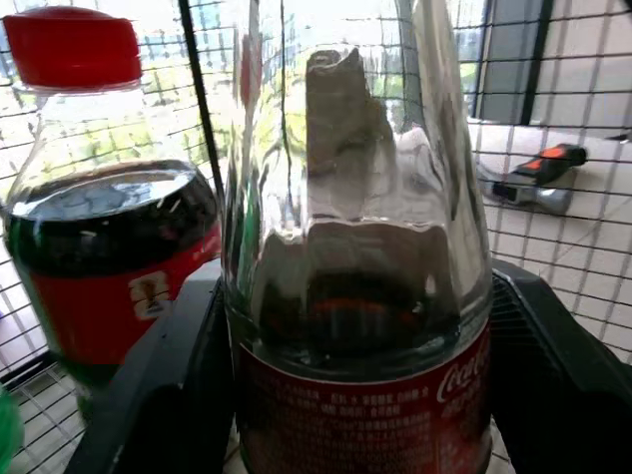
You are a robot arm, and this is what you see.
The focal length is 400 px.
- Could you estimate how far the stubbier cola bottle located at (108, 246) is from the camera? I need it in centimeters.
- about 10.7 centimeters
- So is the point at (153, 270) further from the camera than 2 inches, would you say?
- yep
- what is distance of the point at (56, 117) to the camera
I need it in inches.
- about 4.2 inches
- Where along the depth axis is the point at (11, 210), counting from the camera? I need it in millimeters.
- about 108 millimeters
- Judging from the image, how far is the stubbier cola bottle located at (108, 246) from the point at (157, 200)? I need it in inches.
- about 0.7 inches
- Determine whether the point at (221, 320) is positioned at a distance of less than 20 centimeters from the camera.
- yep
